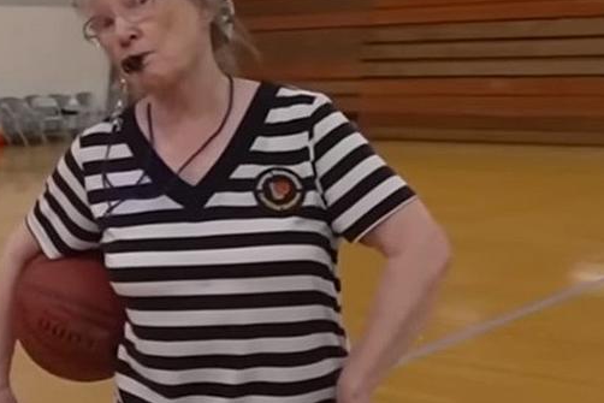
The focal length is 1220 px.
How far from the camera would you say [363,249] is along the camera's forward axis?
7826 millimetres

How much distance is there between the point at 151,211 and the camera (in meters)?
1.86

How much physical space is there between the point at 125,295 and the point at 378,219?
1.36 feet

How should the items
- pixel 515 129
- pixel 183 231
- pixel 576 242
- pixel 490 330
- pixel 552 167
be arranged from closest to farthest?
pixel 183 231
pixel 490 330
pixel 576 242
pixel 552 167
pixel 515 129

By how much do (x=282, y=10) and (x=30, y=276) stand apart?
16.3 metres

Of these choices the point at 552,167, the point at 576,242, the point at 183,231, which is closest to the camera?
the point at 183,231

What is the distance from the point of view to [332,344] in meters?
1.90

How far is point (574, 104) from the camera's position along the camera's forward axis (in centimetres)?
1536

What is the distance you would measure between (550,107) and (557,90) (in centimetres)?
22

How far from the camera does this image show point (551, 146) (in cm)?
1529

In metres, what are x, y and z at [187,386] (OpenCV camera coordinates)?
(-0.18, 0.29, 1.88)

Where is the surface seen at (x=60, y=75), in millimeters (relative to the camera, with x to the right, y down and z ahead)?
(-3753, -1964, 18990)

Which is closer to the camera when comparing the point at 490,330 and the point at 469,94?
the point at 490,330

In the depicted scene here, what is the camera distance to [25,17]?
18.4m

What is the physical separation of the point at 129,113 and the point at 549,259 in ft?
19.5

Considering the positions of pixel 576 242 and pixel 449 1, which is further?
pixel 449 1

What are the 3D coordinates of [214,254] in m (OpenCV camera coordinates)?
(-0.13, 0.08, 1.81)

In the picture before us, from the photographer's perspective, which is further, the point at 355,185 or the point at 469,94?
the point at 469,94

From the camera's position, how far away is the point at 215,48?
1.98 meters

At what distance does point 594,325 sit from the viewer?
5932 millimetres

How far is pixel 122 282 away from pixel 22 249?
0.34 metres

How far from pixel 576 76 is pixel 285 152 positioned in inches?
552

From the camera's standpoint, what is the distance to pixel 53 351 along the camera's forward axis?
87.2 inches
